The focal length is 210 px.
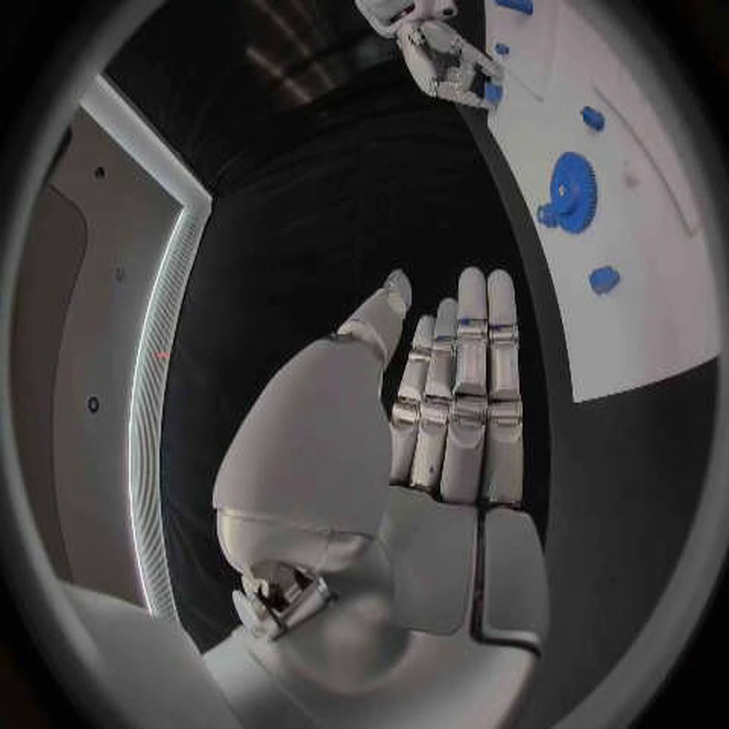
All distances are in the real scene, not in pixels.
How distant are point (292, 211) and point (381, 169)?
46.8 cm

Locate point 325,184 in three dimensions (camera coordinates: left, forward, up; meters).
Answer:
(0.214, 0.882, 0.729)

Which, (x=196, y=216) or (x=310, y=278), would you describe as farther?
(x=196, y=216)

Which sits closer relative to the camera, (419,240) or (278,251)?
(419,240)

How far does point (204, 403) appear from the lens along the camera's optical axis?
769mm

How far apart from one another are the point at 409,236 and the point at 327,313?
14.03 inches

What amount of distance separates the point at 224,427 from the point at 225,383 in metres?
0.149

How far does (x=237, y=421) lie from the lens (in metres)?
0.692

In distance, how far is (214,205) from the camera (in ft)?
4.223

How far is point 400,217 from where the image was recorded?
693 mm

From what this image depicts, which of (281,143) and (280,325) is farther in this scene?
(281,143)

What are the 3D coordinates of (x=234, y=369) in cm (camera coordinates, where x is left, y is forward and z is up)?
(55.2, 75.6, -1.2)

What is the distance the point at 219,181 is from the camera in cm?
124.8

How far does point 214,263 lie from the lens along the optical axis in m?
1.015

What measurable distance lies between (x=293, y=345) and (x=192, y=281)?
3.579ft

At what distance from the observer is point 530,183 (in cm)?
16.3

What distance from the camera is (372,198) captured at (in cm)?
75.8

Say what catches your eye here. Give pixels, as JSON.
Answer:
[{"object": "gear", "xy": [570, 189]}]
